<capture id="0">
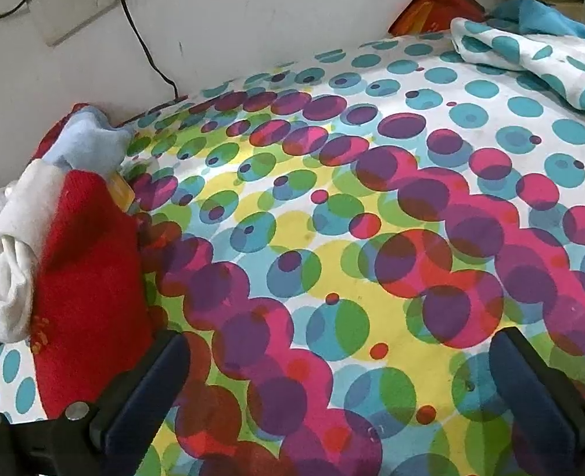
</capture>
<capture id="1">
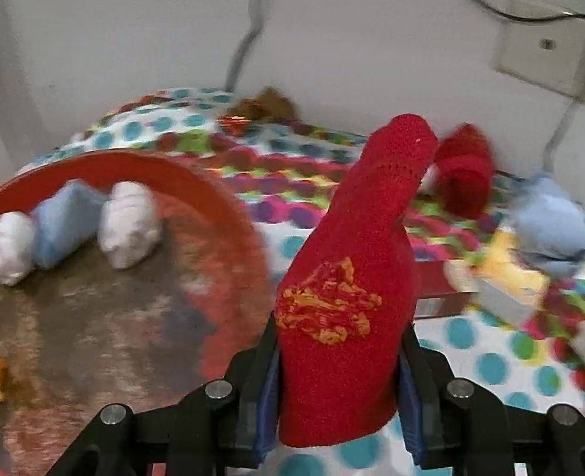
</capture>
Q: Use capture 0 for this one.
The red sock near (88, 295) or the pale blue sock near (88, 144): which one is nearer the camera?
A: red sock
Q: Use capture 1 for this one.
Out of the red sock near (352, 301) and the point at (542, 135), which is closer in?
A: red sock near (352, 301)
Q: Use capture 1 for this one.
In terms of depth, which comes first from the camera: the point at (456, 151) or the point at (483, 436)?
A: point at (483, 436)
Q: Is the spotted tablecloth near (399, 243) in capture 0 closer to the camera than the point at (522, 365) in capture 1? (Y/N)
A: Y
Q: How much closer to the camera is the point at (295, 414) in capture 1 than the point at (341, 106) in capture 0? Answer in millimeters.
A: 128
